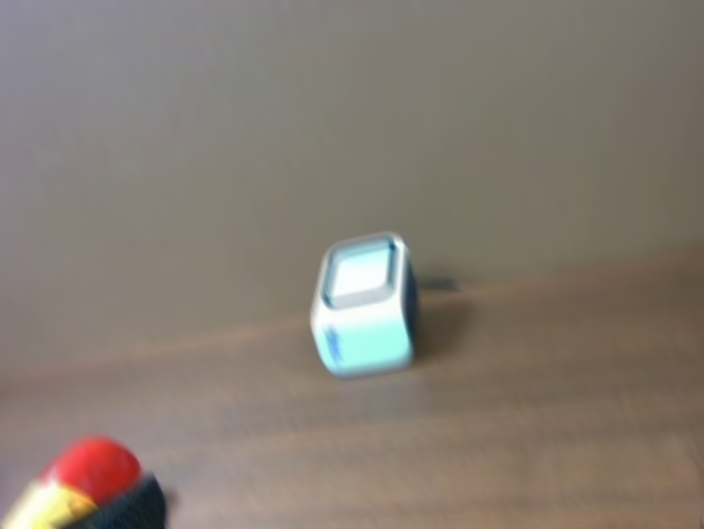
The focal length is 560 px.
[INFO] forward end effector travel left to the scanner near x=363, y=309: 0.385 m.
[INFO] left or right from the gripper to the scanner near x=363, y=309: Left.
